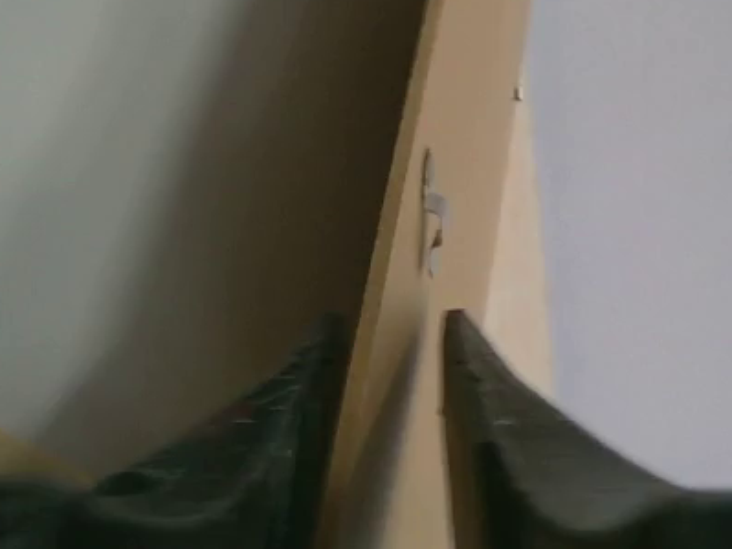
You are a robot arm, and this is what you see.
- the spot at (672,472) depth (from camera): 0.87 m
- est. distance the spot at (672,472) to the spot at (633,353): 0.18 m
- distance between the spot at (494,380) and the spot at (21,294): 0.09 m
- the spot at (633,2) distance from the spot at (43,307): 0.54 m
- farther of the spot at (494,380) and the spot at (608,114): the spot at (608,114)
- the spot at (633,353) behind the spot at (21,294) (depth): 0.64 m
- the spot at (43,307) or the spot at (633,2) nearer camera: the spot at (43,307)
